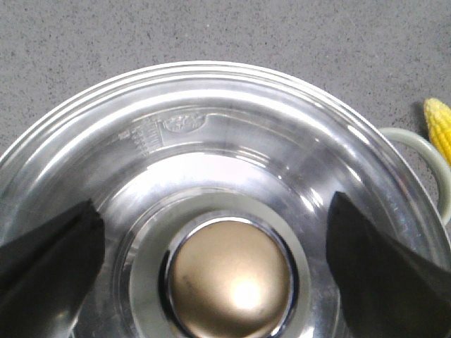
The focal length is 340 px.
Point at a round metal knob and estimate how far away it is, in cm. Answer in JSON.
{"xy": [230, 272], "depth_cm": 11.0}
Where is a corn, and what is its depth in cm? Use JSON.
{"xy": [437, 113], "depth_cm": 34.3}
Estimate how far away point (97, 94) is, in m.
0.172
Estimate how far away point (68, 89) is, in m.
0.344
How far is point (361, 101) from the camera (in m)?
0.369
